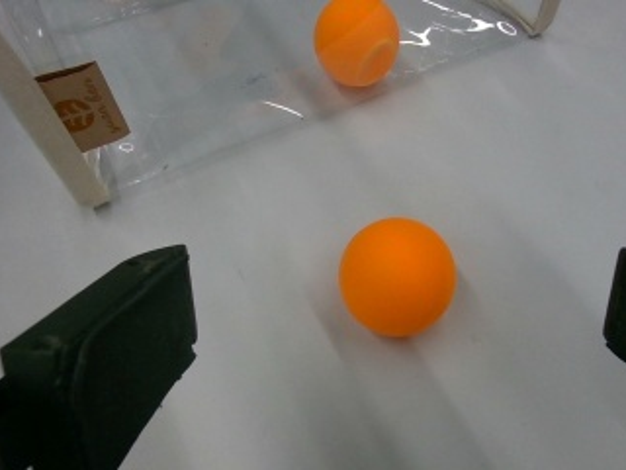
Find the distance between the small tag and the camera. Use mm. Tell me briefly.
=> 134 mm or so.
Give me the width of the small tag, please. Use mm. Tell me briefly.
=> Roughly 17 mm.
gripper aperture needed for the orange ball at pixel (396, 273)? Use mm. Tell me briefly.
=> Around 38 mm, I'd say.
